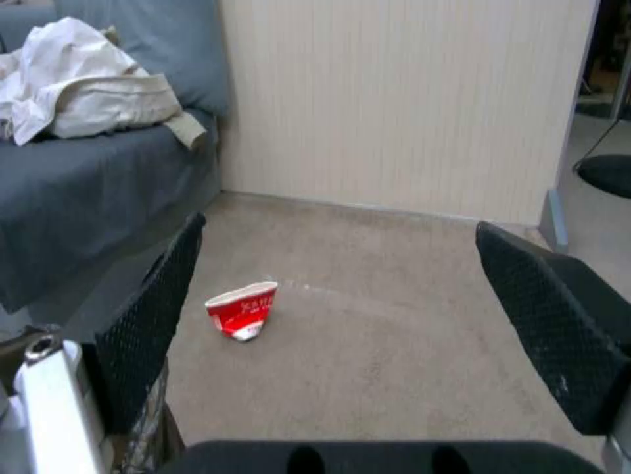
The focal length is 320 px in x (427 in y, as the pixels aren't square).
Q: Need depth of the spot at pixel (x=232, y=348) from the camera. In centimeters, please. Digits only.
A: 69.9
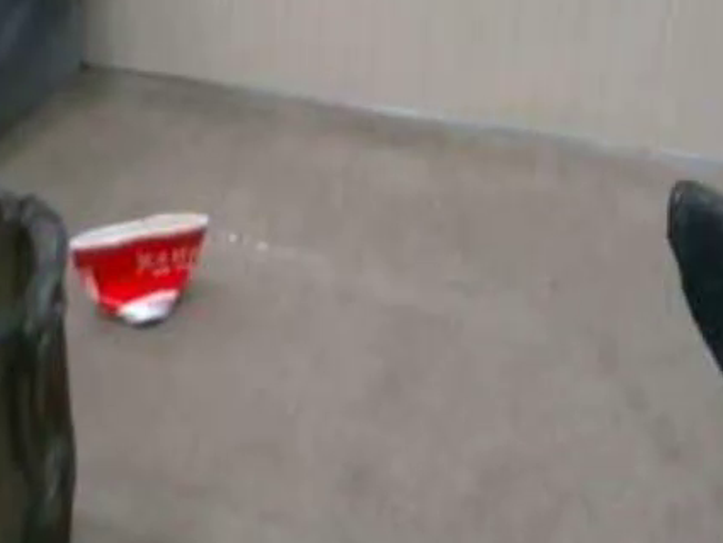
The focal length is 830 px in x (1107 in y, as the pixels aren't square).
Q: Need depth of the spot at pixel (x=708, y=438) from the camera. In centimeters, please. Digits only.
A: 85.4
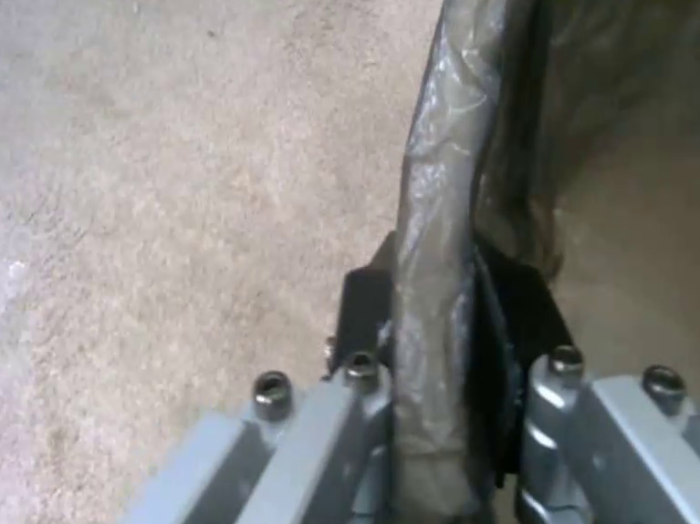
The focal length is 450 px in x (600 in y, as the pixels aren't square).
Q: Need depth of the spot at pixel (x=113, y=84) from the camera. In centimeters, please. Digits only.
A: 35.9
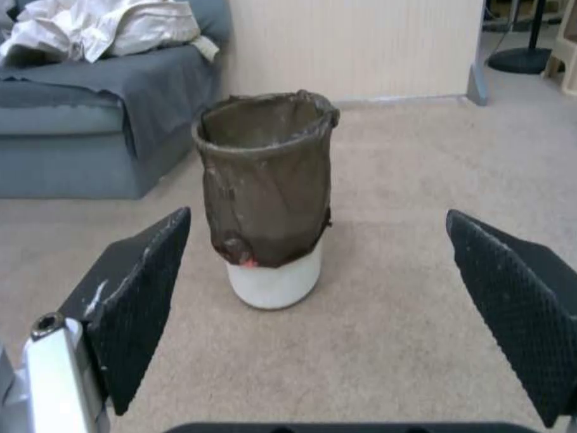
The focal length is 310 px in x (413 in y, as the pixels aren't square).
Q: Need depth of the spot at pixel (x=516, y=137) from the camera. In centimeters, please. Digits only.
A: 104.0
